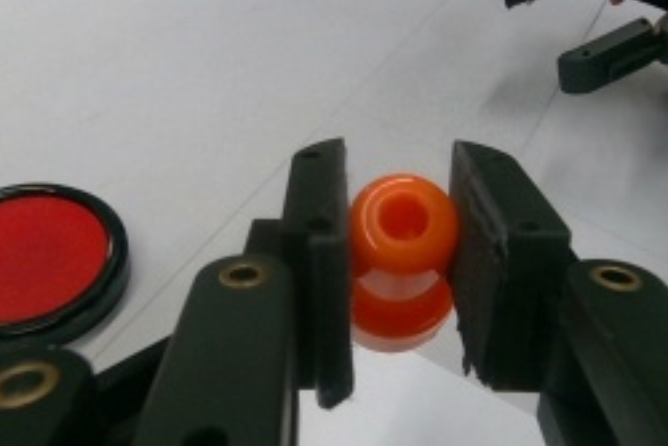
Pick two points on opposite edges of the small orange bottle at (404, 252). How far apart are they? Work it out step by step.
True size ≈ 3.3 cm
Edge pixels: (404, 174), (404, 348)
Size in pixels = 348 - 174 = 174 px
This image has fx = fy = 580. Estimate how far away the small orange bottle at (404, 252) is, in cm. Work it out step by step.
Distance from the camera = focal length * true size / size in pixels = 580 * 3.3 / 174 = 11.0 cm
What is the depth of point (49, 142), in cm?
25.3
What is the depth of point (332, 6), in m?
0.36
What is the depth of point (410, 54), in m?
0.34
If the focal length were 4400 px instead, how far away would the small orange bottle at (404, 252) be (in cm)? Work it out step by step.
Distance from the camera = focal length * true size / size in pixels = 4400 * 3.3 / 174 = 83.4 cm
